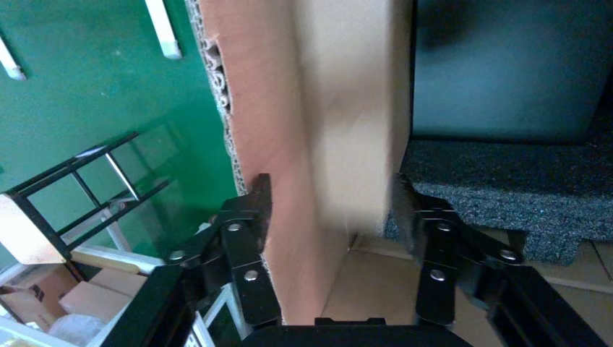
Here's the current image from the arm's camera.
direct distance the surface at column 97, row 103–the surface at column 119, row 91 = 0.143 meters
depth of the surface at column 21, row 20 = 1.156 meters
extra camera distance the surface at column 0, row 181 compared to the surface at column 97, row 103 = 0.468 meters
